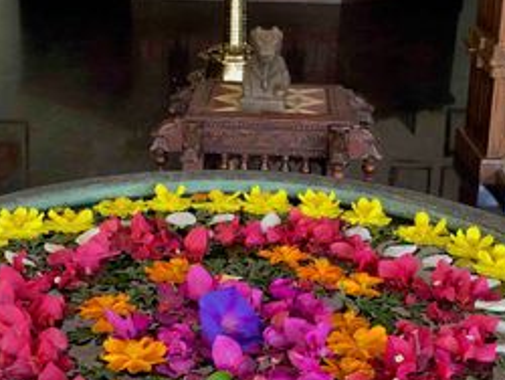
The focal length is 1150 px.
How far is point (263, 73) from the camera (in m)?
4.07
